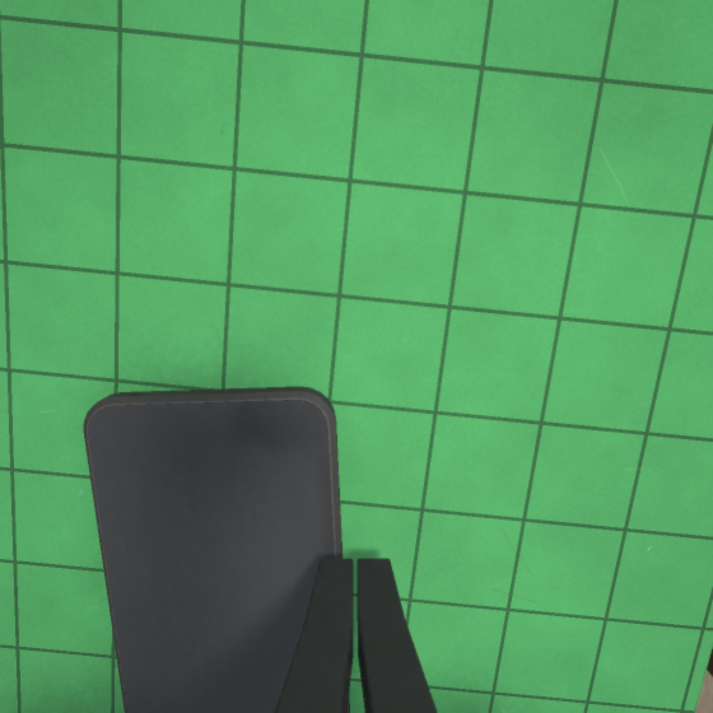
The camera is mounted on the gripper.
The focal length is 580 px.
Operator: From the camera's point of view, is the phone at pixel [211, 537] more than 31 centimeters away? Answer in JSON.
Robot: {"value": false}
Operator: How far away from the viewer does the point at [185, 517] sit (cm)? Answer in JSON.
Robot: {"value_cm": 16.8}
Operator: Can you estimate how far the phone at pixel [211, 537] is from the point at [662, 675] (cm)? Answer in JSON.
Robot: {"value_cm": 14.9}
